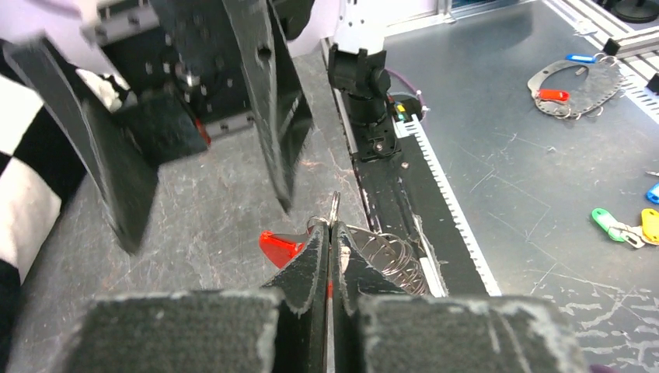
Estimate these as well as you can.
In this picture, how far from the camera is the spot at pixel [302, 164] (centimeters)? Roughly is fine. 57 cm or so.
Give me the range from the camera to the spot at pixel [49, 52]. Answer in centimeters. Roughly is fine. 17 cm from the camera.
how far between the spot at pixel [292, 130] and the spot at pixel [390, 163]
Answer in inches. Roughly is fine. Approximately 14 in.
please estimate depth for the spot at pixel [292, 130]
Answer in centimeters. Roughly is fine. It's about 21 cm away.
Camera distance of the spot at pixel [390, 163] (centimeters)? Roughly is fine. Approximately 54 cm.
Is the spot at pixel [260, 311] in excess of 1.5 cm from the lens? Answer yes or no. Yes
